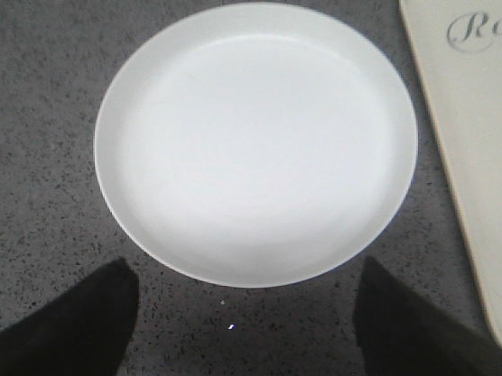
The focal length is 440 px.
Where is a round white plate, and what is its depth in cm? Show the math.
Position in the image: (255, 145)
Edge pixels: (94, 145), (417, 145)
Apparent span = 417 - 94 = 323 px
Actual span: about 18.3 cm
Depth = focal length * actual span / apparent span = 440 * 18.3 / 323 = 24.9 cm
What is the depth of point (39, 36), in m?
0.315
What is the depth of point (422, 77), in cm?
26.9
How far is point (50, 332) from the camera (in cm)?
7.9
